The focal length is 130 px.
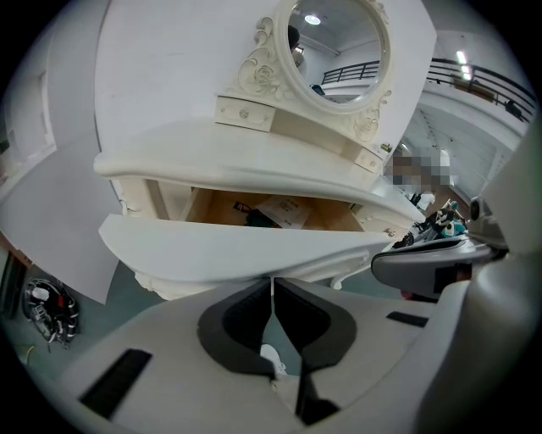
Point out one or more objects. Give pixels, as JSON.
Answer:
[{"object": "oval carved mirror", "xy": [334, 47]}]

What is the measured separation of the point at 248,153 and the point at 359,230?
0.816ft

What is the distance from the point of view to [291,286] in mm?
88

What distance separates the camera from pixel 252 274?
0.341ft

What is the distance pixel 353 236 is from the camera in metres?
0.154

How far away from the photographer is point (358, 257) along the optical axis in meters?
0.161

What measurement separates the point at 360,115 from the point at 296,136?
320 mm

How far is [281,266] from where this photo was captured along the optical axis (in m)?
0.113

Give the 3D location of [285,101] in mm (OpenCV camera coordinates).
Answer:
(55, -422, 368)

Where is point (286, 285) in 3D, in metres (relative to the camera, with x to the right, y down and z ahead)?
(0.012, 0.052, 0.090)

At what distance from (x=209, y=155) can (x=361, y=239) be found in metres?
0.228

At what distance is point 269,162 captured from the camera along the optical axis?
0.164 metres

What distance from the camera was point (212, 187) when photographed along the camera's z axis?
0.441ft

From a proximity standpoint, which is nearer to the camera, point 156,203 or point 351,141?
point 156,203

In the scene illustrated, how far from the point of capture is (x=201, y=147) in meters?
0.153

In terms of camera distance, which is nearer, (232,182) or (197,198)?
(232,182)

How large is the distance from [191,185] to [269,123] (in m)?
0.338

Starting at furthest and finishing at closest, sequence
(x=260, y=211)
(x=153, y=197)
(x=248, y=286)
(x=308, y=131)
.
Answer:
(x=308, y=131)
(x=260, y=211)
(x=153, y=197)
(x=248, y=286)
